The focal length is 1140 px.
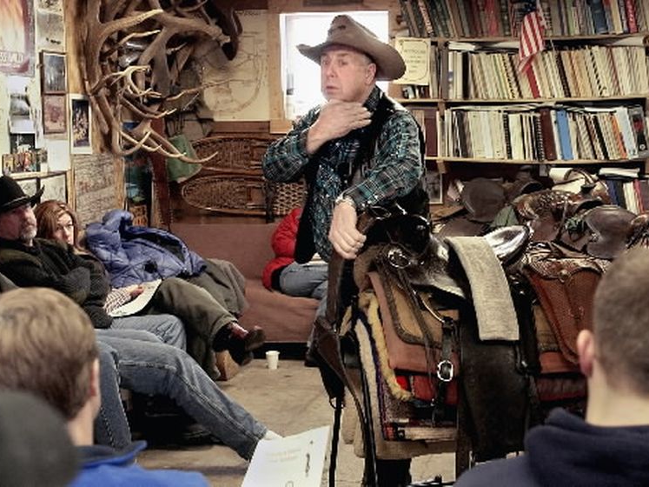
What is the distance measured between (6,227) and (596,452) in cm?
336

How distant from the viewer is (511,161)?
6829 mm

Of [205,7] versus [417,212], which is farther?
[205,7]

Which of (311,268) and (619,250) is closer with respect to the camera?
(619,250)

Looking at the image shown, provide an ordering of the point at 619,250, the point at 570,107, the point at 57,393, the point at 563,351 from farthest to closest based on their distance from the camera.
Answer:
the point at 570,107 → the point at 619,250 → the point at 563,351 → the point at 57,393

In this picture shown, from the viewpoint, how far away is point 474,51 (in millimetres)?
6842

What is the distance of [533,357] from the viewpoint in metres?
2.72

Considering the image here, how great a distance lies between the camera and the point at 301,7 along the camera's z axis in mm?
7349

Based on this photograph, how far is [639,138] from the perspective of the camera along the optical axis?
6.70 meters

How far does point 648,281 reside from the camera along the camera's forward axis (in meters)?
1.42

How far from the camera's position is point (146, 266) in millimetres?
5545

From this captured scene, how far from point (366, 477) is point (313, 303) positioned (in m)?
3.32

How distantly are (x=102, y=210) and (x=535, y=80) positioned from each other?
265 centimetres

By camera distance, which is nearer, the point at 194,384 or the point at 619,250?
the point at 619,250

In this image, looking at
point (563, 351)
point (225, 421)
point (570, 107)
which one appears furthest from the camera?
point (570, 107)

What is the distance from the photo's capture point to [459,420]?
2.68 metres

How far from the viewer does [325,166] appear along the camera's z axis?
324 centimetres

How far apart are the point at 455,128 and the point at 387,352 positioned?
4.33 metres

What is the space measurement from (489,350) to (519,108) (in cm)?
431

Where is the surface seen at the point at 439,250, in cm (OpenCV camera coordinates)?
(30, 2, 293)

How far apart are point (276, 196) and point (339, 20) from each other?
13.3 feet

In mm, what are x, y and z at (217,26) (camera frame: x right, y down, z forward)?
(-678, -1375, 7227)

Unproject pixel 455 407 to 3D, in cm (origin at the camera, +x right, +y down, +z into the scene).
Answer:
(31, 39, 271)
